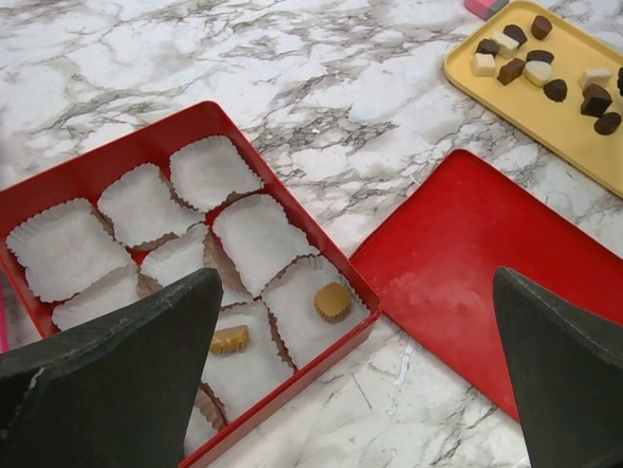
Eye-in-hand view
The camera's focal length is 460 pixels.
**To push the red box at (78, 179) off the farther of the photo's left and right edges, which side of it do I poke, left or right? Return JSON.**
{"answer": "left"}

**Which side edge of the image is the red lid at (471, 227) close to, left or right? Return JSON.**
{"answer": "right"}

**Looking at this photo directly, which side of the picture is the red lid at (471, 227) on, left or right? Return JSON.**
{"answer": "right"}

